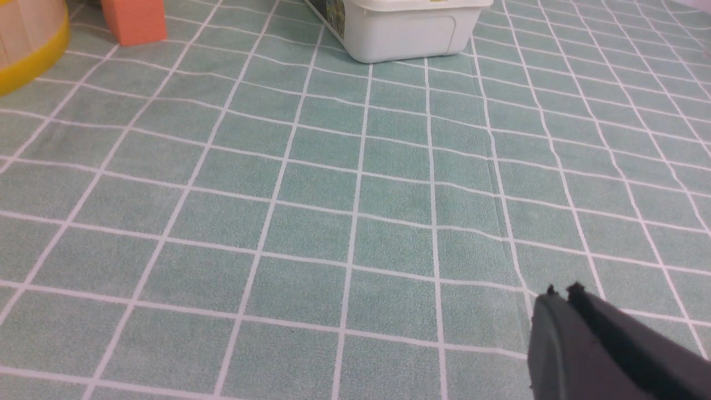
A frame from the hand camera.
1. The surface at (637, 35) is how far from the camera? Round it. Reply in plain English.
Roughly 59 cm.
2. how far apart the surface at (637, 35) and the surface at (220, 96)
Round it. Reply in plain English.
approx 50 cm
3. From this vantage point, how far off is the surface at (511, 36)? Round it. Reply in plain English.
Somewhere near 53 cm.
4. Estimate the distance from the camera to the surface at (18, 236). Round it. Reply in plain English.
Roughly 25 cm.
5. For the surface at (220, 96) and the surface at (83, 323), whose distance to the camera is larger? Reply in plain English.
The surface at (220, 96) is the more distant one.
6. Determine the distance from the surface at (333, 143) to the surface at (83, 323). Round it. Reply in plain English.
Looks like 19 cm.
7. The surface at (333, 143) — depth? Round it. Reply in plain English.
Roughly 34 cm.
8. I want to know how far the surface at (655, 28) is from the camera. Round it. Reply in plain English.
Estimated at 62 cm.
